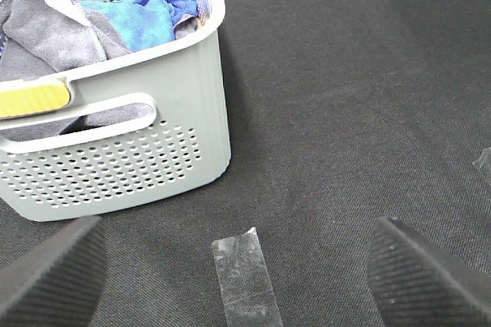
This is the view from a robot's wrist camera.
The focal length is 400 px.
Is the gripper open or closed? The gripper is open, with a wide gap between its two fingers.
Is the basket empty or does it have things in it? It has cloths in it.
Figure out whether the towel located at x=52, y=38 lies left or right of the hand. left
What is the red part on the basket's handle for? The part on the handle is yellow, not red.
